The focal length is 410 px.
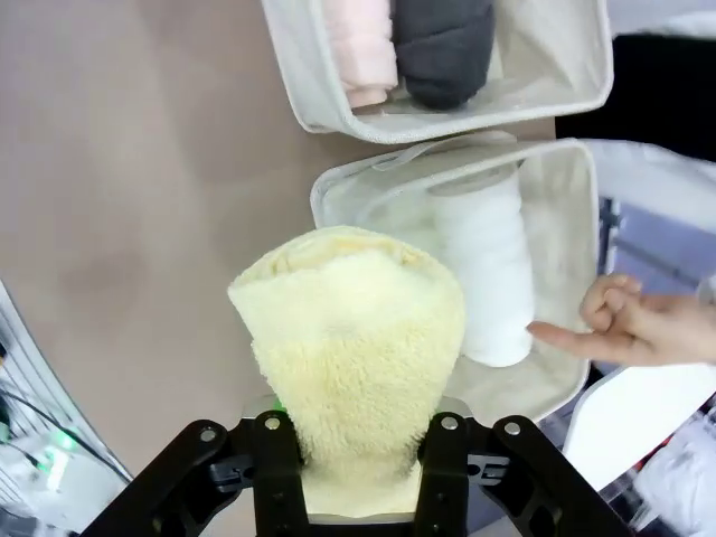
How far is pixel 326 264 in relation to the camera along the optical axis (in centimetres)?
10.8

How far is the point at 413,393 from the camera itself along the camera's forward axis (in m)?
0.107

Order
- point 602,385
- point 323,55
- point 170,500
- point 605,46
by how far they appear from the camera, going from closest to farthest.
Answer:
point 170,500
point 323,55
point 605,46
point 602,385

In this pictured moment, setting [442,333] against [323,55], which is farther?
[323,55]

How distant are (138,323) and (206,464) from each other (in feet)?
0.995

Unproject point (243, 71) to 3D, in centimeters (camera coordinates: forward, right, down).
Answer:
(29.2, -9.4, -16.6)

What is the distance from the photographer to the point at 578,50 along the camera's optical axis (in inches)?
10.01

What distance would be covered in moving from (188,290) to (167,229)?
0.059m

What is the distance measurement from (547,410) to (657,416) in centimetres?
72.2

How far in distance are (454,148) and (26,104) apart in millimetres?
378

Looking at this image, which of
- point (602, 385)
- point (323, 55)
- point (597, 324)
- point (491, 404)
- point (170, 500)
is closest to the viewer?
point (170, 500)

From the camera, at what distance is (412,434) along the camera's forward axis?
10.9 cm

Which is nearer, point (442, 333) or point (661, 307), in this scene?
point (442, 333)

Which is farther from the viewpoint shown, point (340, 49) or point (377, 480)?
point (340, 49)

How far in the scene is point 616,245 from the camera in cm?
162.2

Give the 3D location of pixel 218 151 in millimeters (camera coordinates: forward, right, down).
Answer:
(311, -115, -103)

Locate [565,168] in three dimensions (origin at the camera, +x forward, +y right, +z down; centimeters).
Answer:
(32.9, 18.7, -9.8)

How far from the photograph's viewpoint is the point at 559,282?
393 millimetres

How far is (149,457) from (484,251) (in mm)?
425

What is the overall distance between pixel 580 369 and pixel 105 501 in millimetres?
721

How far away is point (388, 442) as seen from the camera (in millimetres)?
108

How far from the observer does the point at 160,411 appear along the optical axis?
1.253ft

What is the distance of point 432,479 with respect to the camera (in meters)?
0.086
